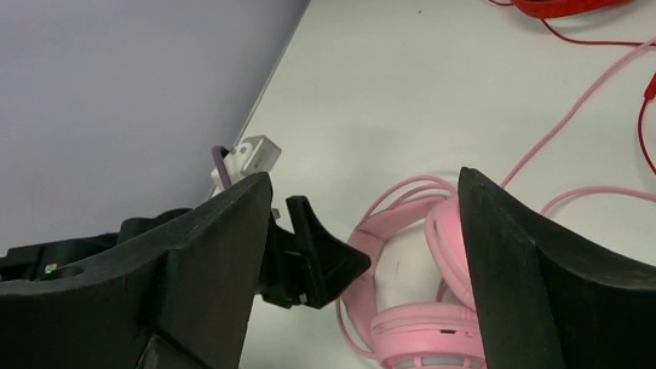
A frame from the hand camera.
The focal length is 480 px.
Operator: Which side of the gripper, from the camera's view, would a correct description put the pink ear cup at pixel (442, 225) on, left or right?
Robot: Right
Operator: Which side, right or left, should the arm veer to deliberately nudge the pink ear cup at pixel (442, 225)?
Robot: Right
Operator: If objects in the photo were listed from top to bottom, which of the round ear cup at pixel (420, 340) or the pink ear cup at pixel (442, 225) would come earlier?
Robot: The pink ear cup
